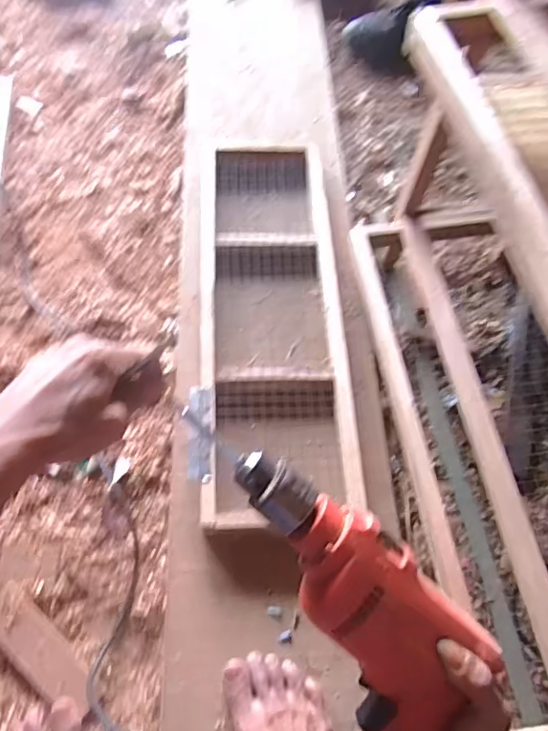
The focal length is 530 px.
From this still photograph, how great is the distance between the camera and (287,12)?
1.149 metres

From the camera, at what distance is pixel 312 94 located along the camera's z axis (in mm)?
1025

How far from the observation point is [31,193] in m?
0.877

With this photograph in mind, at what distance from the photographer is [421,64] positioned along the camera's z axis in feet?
1.728

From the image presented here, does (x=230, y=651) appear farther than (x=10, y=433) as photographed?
Yes

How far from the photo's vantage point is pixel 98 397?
32.0 centimetres

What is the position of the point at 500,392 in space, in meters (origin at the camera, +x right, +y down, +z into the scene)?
(0.330, 0.040, 0.805)

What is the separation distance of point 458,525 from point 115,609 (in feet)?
1.429

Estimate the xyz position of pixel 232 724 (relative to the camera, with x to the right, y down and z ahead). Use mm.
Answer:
(-42, 360, 537)

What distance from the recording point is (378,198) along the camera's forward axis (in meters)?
0.965

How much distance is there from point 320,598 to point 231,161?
2.352ft

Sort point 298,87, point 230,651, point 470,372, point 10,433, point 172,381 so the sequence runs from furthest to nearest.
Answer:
point 298,87
point 172,381
point 470,372
point 230,651
point 10,433

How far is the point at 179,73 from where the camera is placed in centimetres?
104.9

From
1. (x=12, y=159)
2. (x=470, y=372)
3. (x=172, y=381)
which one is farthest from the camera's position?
(x=12, y=159)

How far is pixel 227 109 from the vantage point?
3.180 ft

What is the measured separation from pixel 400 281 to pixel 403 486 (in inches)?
13.65

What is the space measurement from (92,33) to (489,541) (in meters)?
1.234

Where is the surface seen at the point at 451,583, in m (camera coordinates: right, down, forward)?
(0.184, 0.227, 0.572)

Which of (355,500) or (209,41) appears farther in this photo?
(209,41)

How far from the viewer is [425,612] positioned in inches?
14.80

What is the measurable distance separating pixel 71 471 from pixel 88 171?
54.2cm

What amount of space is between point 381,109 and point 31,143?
674mm

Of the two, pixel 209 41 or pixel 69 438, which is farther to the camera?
pixel 209 41
